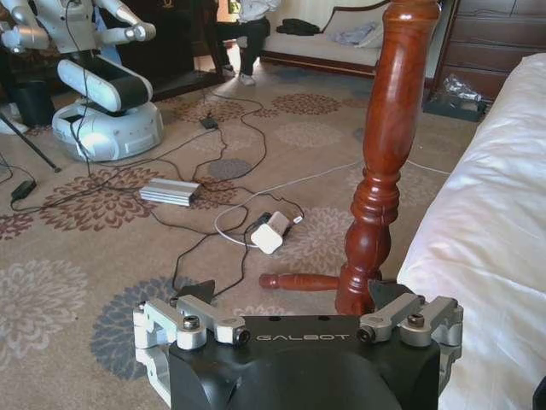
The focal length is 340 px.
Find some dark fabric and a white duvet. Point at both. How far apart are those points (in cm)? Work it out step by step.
Dark fabric: pixel (293, 26), depth ≈ 356.6 cm
White duvet: pixel (476, 252), depth ≈ 35.5 cm
Gap across the image ≈ 200.0 cm
Depth gap = 356.6 - 35.5 = 321.1 cm
Distance = sqrt(gap across the image^2 + depth gap^2) = sqrt(200.0^2 + 321.1^2) = 378.3 cm
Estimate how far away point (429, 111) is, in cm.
271.2
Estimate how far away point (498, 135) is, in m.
0.66
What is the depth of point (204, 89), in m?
3.15
